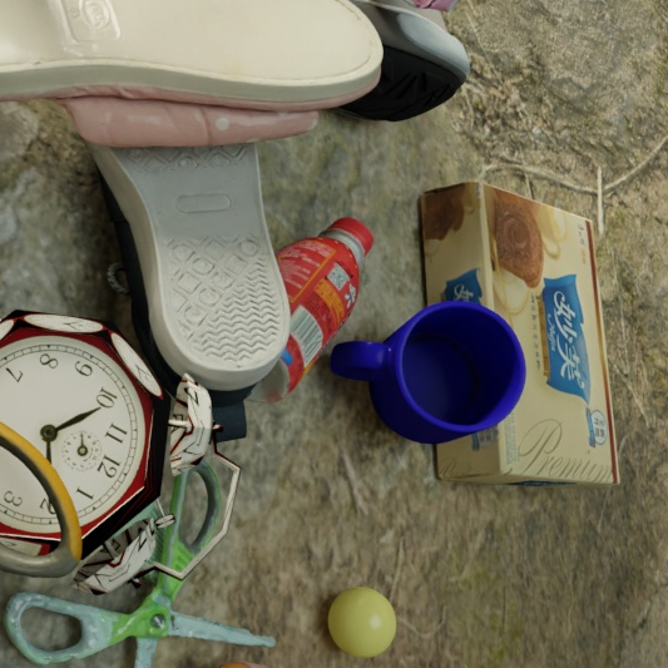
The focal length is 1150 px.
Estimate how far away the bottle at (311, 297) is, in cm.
69.5
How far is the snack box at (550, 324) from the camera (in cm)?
84.1
